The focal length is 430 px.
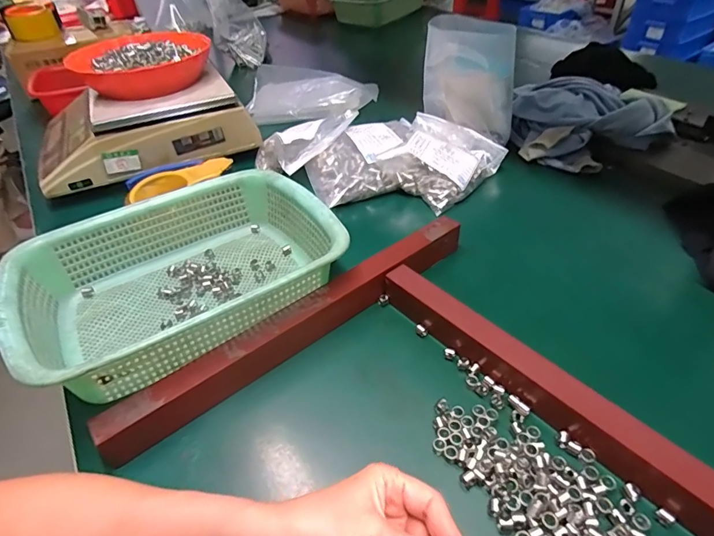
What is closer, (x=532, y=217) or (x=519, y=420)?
(x=519, y=420)

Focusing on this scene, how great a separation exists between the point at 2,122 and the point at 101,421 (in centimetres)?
232.1

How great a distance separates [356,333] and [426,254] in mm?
126

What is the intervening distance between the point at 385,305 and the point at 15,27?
117.2cm

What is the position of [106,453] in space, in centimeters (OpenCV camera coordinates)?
(-18.7, 13.8, 32.3)

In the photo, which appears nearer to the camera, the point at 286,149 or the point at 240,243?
the point at 240,243

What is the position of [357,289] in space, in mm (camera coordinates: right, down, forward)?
(0, 21, 433)

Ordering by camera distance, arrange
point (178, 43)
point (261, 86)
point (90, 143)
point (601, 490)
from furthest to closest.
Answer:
point (261, 86), point (178, 43), point (90, 143), point (601, 490)

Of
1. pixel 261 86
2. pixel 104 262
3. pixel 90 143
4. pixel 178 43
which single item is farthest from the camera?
pixel 261 86

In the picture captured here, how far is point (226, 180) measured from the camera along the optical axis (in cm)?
53.4

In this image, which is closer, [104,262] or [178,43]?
[104,262]

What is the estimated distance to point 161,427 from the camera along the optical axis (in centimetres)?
34.7

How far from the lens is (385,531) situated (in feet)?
0.741

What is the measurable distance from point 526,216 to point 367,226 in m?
0.231

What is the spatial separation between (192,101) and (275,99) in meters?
0.267

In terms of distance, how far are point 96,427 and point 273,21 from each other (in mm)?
1548

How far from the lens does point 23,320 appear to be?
0.366m

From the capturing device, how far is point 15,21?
3.285 feet

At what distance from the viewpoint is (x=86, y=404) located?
1.138 ft

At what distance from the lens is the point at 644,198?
0.586 metres

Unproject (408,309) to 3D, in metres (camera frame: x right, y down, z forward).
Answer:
(0.055, 0.044, 0.465)

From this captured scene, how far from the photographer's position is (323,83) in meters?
0.864

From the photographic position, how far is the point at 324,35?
1.417 m
